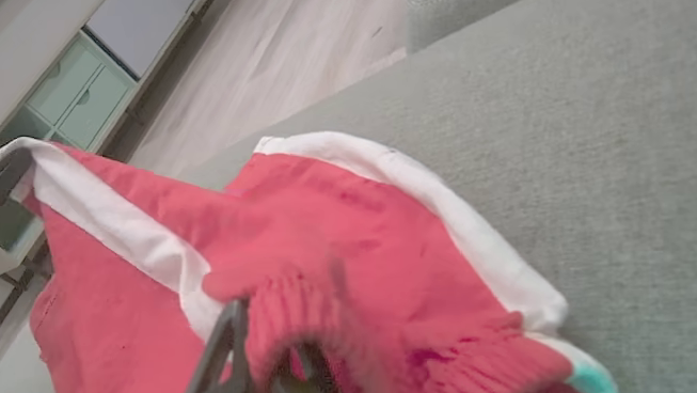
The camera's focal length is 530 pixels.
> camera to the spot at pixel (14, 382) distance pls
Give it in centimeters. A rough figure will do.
I'd say 42 cm.
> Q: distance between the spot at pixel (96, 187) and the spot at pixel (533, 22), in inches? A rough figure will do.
9 in
